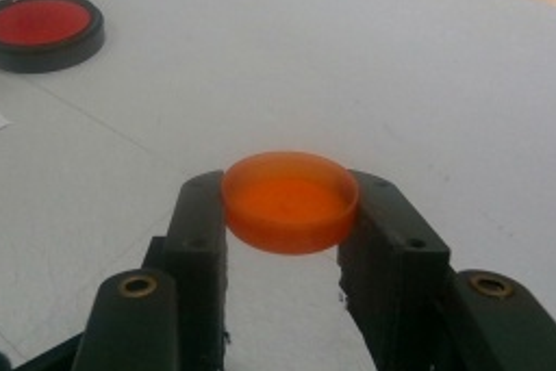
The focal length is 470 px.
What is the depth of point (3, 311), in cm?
15.4
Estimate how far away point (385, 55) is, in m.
0.277
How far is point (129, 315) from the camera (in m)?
0.062
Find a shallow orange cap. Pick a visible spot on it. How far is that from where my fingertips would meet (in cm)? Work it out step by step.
Where the fingertips would meet: pixel (279, 211), depth: about 11.2 cm
Shallow orange cap: pixel (289, 192), depth: about 10.0 cm
Forward = object depth - fingertip depth = 10.0 - 11.2 = -1.2 cm
Right of the fingertips: about 0.1 cm
Down from the fingertips: about -0.5 cm
Distance = sqrt(forward^2 + right^2 + down^2) = sqrt((-1.2)^2 + 0.1^2 + (-0.5)^2) = 1.3 cm
